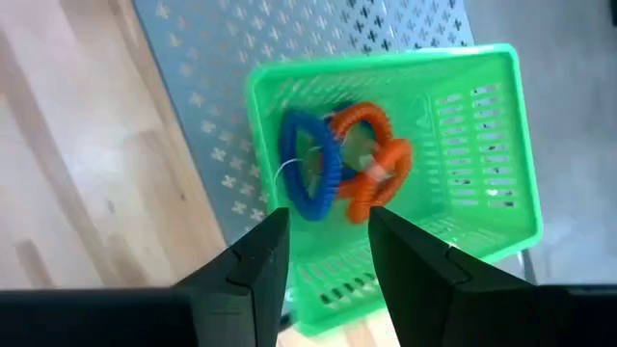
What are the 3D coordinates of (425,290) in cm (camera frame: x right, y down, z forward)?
(2.5, 2.5, 6.7)

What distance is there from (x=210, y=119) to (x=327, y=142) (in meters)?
0.067

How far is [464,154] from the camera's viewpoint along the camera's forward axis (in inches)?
9.23

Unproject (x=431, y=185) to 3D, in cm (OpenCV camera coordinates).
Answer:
(9.7, 1.1, 24.5)

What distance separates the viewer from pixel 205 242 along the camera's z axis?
0.994 ft

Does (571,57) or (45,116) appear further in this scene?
(571,57)

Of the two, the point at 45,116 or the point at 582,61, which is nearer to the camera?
the point at 45,116

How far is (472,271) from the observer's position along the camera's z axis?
0.062 metres

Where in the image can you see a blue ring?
[313, 169]

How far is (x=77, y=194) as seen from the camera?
266 millimetres

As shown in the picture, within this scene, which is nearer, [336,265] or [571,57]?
[336,265]

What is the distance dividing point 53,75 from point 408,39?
0.284 metres

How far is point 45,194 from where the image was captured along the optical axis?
259mm

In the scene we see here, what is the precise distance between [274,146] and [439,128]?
0.132 meters

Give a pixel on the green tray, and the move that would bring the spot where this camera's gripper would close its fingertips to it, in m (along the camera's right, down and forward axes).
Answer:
(471,125), offset (0.109, -0.052, 0.117)

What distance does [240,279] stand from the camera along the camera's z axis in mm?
62

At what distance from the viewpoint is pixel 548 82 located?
116.9 cm

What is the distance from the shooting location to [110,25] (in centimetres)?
27.3

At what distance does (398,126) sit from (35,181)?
29.5 centimetres
